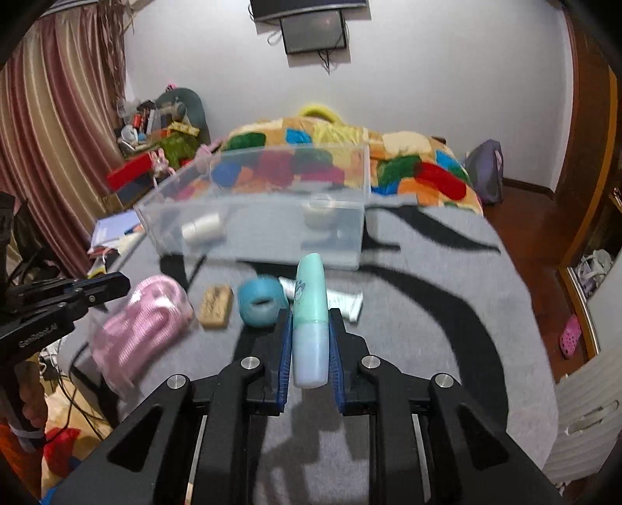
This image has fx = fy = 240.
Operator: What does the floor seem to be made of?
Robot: It seems to be made of reddish-brown wood.
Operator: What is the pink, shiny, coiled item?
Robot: A bundle of pink cord
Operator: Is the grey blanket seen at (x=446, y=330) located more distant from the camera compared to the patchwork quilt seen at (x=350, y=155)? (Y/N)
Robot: N.
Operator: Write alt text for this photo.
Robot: A gripper holds a small capped tube above a bed scattered with small items and an open container.
